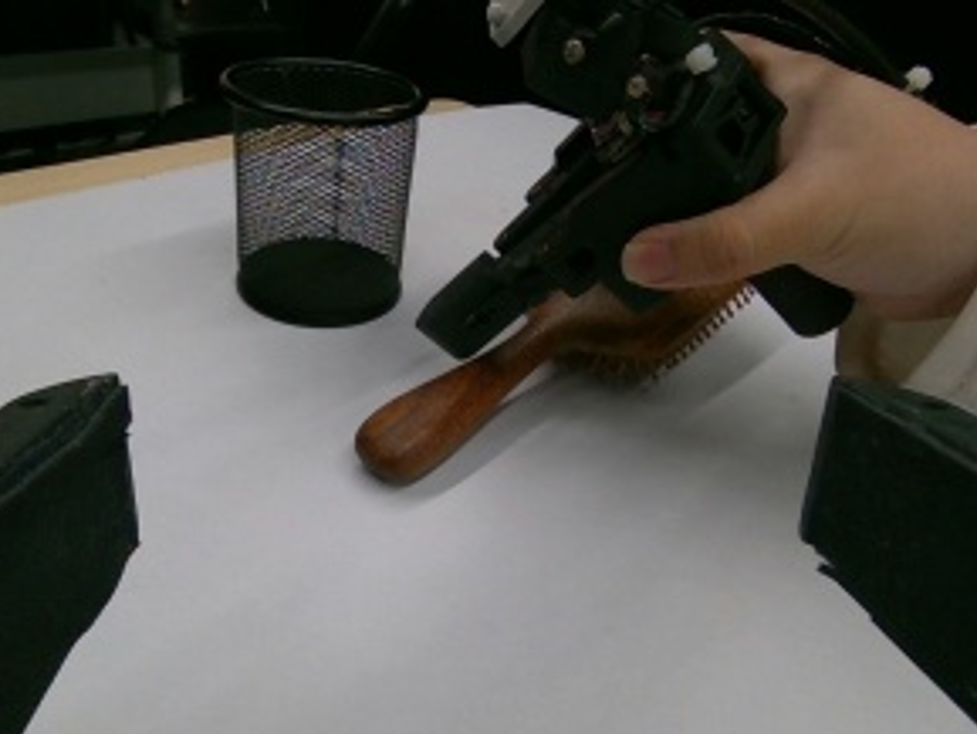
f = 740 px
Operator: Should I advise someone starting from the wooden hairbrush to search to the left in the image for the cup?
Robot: Yes.
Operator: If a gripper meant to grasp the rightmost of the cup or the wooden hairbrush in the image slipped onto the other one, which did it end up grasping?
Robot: The cup.
